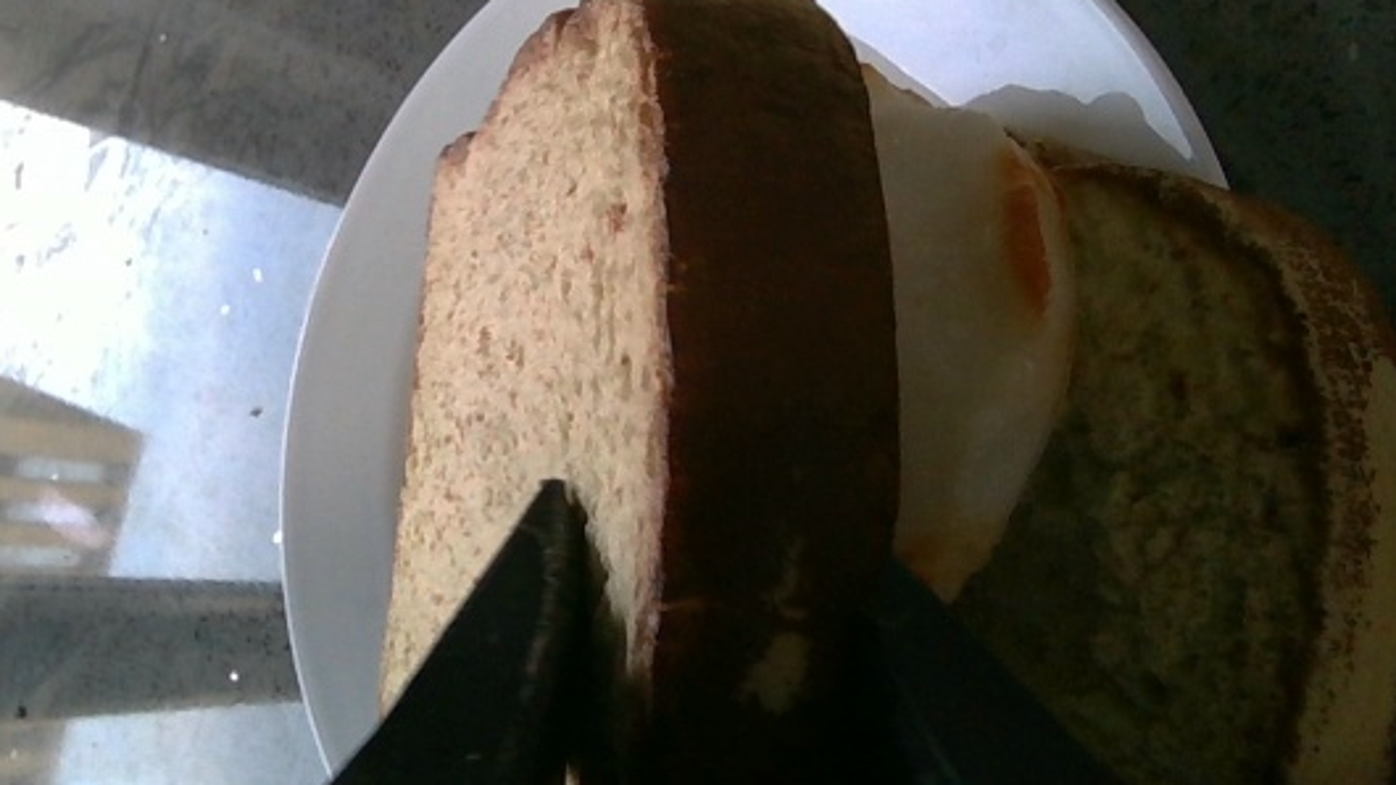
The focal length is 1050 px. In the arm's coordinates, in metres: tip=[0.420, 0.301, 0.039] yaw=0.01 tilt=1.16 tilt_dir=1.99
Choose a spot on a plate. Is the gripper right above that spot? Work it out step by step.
Plate: at (967, 11)
Going straight down, the gripper lands at: (686, 511)
Gap right in the picture ≈ 0.019 m
Gap up in the picture ≈ 0.082 m
Picture right, in the arm's axes = (cos(yaw), sin(yaw)) = (cos(0.01), sin(0.01)) = (1.000, 0.010)
Picture up, in the arm's axes = (-sin(yaw), cos(yaw)) = (-0.010, 1.000)
Move = gap right × picture right + gap up × picture up = 0.019 × (1.000, 0.010) + 0.082 × (-0.010, 1.000) = (0.018, 0.082) m
Target = tip + move = (0.420, 0.301) + (0.018, 0.082) = (0.438, 0.383) m
Length of the move = √(0.018² + 0.082²) = 0.084 m
Lined up (within 0.02 m)? 0.084 ≥ 0.02, so no
